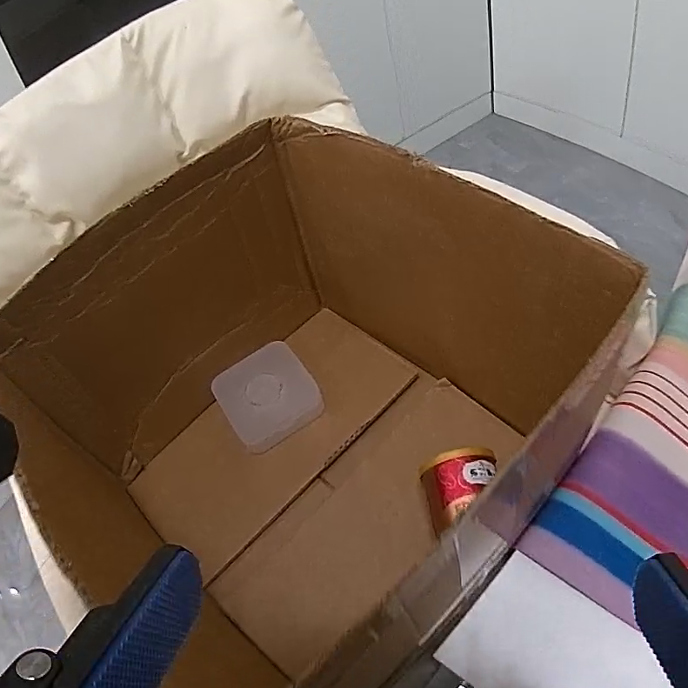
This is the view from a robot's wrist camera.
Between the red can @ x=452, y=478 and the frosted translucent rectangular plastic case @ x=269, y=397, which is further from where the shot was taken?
The frosted translucent rectangular plastic case.
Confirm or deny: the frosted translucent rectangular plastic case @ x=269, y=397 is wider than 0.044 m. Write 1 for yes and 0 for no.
1
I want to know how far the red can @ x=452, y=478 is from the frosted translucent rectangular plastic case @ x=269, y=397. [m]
0.176 m.
